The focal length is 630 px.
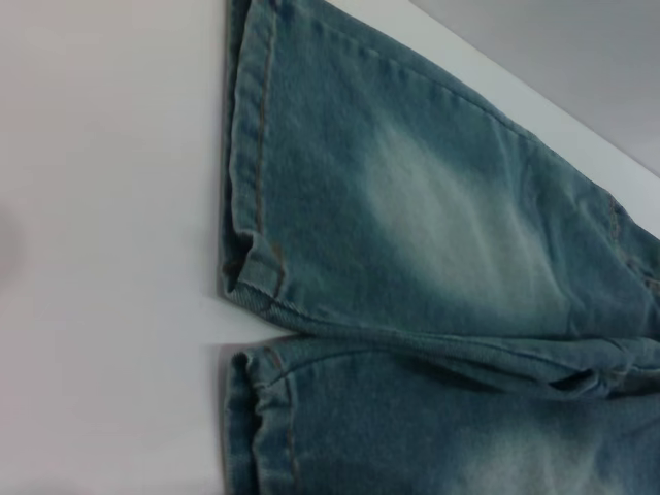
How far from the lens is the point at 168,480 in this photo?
18.3 centimetres

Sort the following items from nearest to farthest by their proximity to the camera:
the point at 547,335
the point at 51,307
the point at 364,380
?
the point at 51,307 < the point at 364,380 < the point at 547,335

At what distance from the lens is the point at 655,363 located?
1.295 ft

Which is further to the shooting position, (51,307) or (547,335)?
(547,335)

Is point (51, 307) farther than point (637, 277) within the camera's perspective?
No

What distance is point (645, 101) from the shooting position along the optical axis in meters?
0.556

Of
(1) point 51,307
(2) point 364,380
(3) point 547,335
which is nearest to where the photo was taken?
(1) point 51,307

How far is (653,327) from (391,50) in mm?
275

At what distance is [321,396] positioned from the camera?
0.750ft

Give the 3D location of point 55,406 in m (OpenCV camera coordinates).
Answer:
(-0.071, 0.042, 0.169)

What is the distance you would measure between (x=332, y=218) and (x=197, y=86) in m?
0.076

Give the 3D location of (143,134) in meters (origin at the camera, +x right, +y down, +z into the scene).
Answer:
(-0.063, -0.040, 0.221)

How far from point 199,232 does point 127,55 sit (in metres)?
0.070

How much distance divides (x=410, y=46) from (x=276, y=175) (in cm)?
18.2

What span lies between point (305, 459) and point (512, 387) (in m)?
0.108

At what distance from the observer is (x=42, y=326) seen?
17.4cm

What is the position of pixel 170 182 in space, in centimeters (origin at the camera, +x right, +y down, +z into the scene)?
(-5.4, -2.4, 22.2)

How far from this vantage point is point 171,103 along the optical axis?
0.236 metres

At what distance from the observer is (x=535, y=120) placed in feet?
1.631

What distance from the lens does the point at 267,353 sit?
21.5 centimetres

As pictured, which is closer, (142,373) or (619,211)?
(142,373)

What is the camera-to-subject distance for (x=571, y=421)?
334mm

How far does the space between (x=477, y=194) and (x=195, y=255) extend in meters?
0.202
